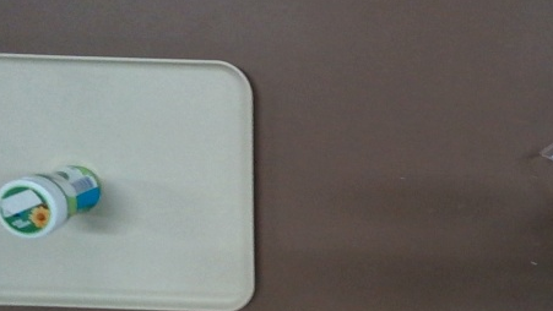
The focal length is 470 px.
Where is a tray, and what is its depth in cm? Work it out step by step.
Pixel: (171, 250)
Endpoints: (98, 307), (106, 58)
Span in pixels = √((106 - 98)² + (307 - 58)²) = 249 px
Physical span ≈ 27.2 cm
Depth = focal length · physical span / span in pixels = 470 · 27.2 / 249 = 51.3 cm
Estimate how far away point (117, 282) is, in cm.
51.8
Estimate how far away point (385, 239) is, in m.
0.510
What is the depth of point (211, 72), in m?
0.468
